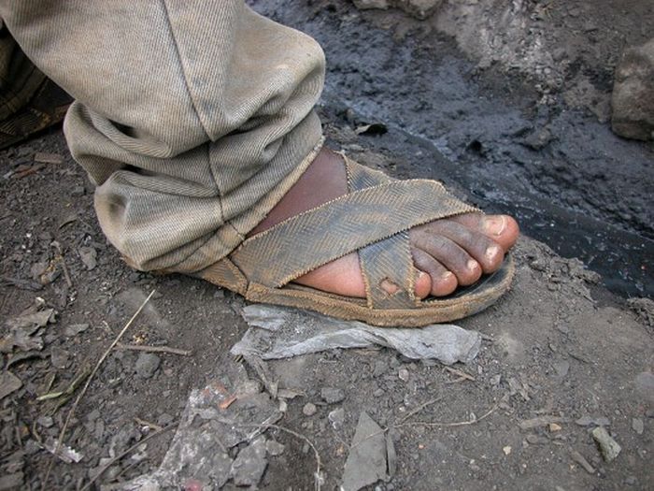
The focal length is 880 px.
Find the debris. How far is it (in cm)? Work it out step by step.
Location: (347, 334)
Endpoints: (248, 330), (479, 345)
Apparent size = √((479 − 248)² + (345 − 330)²) = 231 px
Actual size ≈ 16.7 cm
Distance from the camera = focal length × actual size / apparent size = 880 × 16.7 / 231 = 63.6 cm
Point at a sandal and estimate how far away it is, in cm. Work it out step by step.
Location: (375, 247)
Endpoints: (195, 275), (509, 258)
Apparent size = √((509 − 195)² + (275 − 258)²) = 314 px
Actual size ≈ 22.7 cm
Distance from the camera = focal length × actual size / apparent size = 880 × 22.7 / 314 = 63.6 cm
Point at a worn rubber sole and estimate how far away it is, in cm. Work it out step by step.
Location: (360, 305)
Endpoints: (197, 274), (494, 302)
Apparent size = √((494 − 197)² + (302 − 274)²) = 298 px
Actual size ≈ 21.6 cm
Distance from the camera = focal length × actual size / apparent size = 880 × 21.6 / 298 = 63.8 cm
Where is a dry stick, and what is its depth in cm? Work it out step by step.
Location: (88, 383)
Endpoints: (41, 488), (153, 290)
Apparent size = √((153 − 41)² + (488 − 290)²) = 227 px
Actual size ≈ 15.0 cm
Distance from the camera = focal length × actual size / apparent size = 880 × 15.0 / 227 = 58.1 cm
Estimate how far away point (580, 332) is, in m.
0.656
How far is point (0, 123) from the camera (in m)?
0.781
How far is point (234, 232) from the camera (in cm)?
62.7
